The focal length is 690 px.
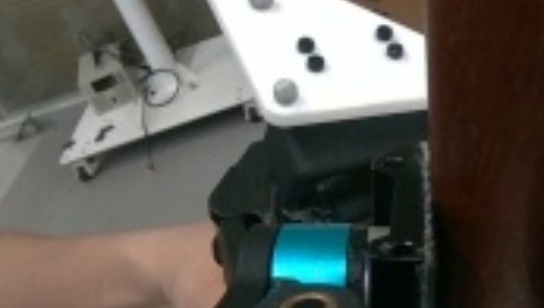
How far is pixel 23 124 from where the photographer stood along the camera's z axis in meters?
2.918

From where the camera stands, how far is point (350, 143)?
0.578 ft

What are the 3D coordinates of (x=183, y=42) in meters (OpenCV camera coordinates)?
(-0.324, -0.433, 2.811)

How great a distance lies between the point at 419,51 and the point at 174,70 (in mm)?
2306

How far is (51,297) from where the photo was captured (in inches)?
14.45

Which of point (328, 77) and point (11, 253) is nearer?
point (328, 77)

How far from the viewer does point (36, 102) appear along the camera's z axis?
2881 mm

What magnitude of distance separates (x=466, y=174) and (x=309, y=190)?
105 mm

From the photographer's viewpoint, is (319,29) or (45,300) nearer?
(319,29)

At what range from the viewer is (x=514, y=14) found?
0.068 metres

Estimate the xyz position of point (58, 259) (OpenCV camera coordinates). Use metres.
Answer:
(-0.103, 0.053, 0.369)

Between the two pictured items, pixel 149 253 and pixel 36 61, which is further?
pixel 36 61

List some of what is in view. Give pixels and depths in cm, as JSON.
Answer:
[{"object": "wooden handle", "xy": [510, 111], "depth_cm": 7.4}]

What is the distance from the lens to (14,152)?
2732 millimetres

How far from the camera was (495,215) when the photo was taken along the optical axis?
0.266 ft

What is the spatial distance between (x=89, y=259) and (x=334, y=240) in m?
0.290

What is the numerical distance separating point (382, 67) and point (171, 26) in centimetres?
267.7

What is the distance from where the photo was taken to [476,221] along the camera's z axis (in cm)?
8.3
